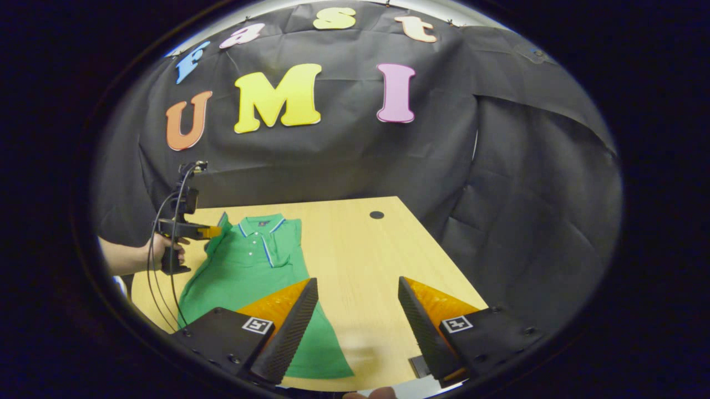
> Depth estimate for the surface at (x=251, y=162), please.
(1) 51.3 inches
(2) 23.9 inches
2
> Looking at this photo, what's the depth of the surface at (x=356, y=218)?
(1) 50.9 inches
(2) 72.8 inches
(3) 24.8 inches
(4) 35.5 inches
3
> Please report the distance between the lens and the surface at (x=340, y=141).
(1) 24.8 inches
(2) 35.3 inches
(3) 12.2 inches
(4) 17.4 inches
1
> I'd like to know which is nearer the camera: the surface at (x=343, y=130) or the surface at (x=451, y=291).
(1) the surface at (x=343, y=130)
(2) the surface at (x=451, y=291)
2
